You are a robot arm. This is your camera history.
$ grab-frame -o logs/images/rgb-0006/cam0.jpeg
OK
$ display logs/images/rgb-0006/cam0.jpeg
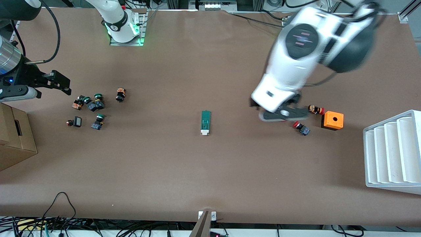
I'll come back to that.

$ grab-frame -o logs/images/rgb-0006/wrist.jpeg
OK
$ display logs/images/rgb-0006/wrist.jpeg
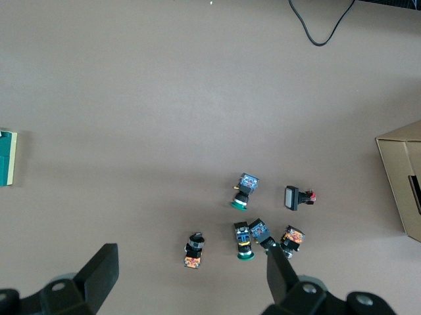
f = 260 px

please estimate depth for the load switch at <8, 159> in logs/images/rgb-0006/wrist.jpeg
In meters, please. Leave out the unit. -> 0.551
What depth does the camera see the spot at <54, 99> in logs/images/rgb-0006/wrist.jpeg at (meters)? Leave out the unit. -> 0.556
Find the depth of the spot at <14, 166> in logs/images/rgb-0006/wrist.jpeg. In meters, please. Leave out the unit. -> 0.568
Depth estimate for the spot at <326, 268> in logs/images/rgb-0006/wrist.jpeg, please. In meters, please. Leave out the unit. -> 0.594
